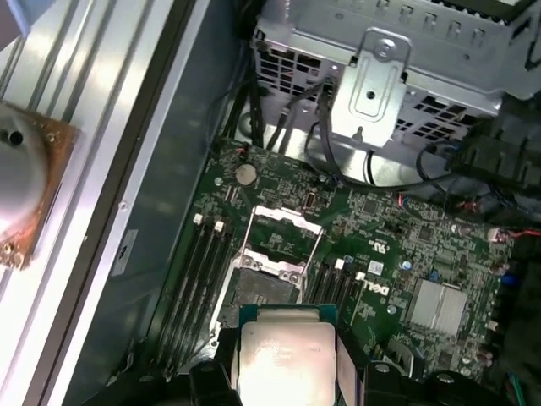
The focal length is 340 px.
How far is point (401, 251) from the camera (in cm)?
31.9
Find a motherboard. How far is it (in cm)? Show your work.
Position in the image: (275, 234)
Endpoints: (178, 249), (478, 345)
Size in the image = sqrt((478 - 178)^2 + (345 - 249)^2) = 315 px
True size: about 29.7 cm
Depth = focal length * true size / size in the image = 340 * 29.7 / 315 = 32.1 cm
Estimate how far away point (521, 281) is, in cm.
30.0
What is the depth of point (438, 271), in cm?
31.7
